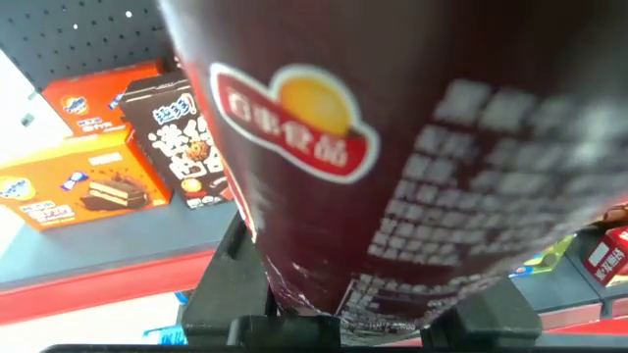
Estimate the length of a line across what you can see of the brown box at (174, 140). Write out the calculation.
Physical span ≈ 14.5 cm
Endpoints: (147, 78), (203, 205)
Span in the image = √((203 − 147)² + (205 − 78)²) = 139 px
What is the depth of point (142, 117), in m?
0.293
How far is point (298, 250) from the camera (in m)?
0.054
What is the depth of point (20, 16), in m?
0.419
